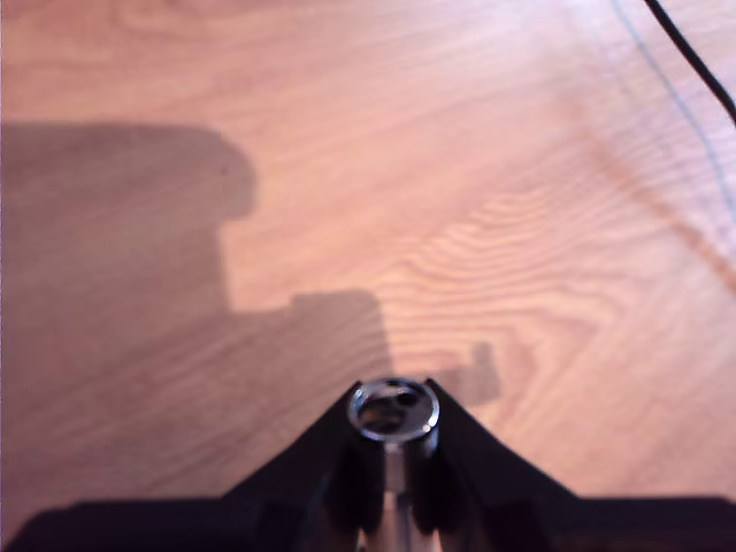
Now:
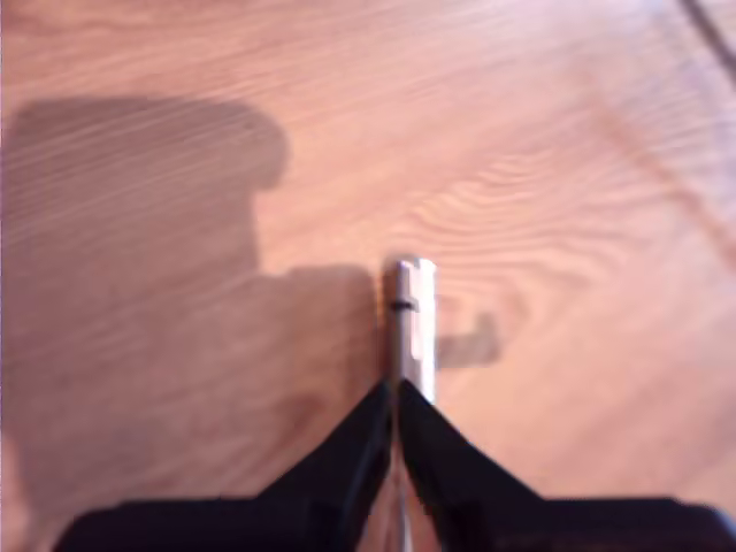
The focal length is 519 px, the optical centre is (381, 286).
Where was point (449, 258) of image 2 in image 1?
[447, 308]
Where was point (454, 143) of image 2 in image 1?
[445, 183]
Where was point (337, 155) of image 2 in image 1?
[320, 201]
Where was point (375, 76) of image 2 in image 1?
[357, 116]
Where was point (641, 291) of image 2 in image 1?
[649, 332]
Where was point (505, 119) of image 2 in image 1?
[496, 156]
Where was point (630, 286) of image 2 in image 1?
[638, 328]
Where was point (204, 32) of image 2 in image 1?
[167, 73]
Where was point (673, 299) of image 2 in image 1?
[682, 339]
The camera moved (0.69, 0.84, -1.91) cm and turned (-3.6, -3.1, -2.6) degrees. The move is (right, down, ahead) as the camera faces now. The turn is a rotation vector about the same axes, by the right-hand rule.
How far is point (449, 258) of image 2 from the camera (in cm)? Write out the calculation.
In image 1: (447, 308)
Lens distortion: small
Without the rotation = (447, 308) rotated by (3.6, 3.1, 2.6) degrees = (475, 279)
Shift in x = 475 - 449 = 26 px
Pixels from centre = 475 - 381 = 94 px
Depth = (focal length * move right - pixels from centre * move ahead) / shift = (519 * 0.69 - 94 * (-1.91)) / 26 = (358.11 - (-179.54)) / 26 = 537.65 / 26 = 20.7 cm
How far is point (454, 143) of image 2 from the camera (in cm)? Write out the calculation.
In image 1: (445, 183)
Lens distortion: small
Without the rotation = (445, 183) rotated by (3.6, 3.1, 2.6) degrees = (480, 151)
Shift in x = 480 - 454 = 26 px
Pixels from centre = 480 - 381 = 99 px
Depth = (focal length * move right - pixels from centre * move ahead) / shift = (519 * 0.69 - 99 * (-1.91)) / 26 = (358.11 - (-189.09)) / 26 = 547.2 / 26 = 21.0 cm
